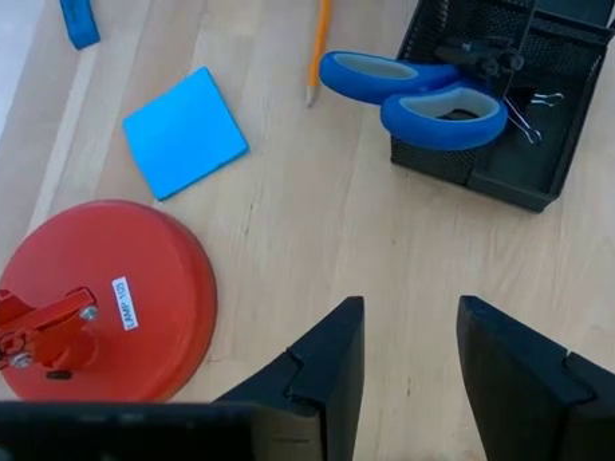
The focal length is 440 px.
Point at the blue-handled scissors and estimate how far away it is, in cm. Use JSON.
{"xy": [440, 105], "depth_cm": 17.1}
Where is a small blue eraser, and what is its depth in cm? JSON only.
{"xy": [82, 26], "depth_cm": 34.5}
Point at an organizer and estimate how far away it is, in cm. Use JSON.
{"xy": [513, 169], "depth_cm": 28.8}
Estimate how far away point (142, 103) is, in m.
0.34
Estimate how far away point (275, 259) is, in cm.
30.0
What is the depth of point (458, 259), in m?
0.29
